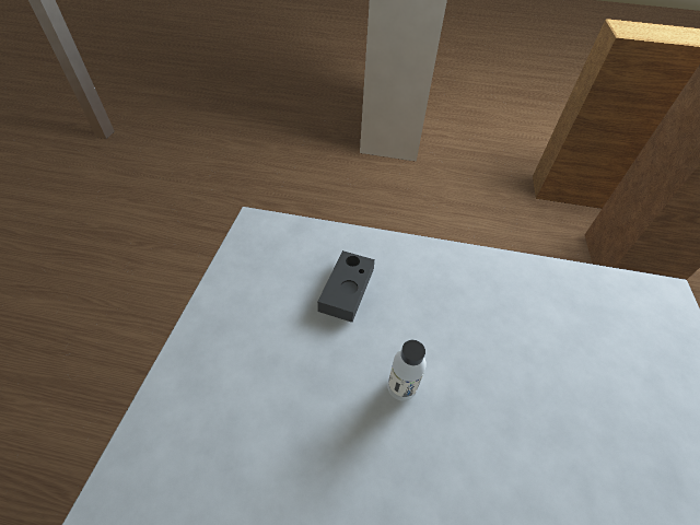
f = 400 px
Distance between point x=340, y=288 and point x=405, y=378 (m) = 0.21
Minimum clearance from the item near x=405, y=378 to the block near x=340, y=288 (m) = 0.11
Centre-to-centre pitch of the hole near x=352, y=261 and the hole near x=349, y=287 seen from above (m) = 0.06
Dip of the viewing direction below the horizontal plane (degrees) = 49
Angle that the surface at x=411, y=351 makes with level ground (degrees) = 1
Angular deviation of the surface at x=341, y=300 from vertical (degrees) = 89
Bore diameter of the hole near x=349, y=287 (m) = 0.03
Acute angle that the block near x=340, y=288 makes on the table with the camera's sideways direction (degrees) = 71
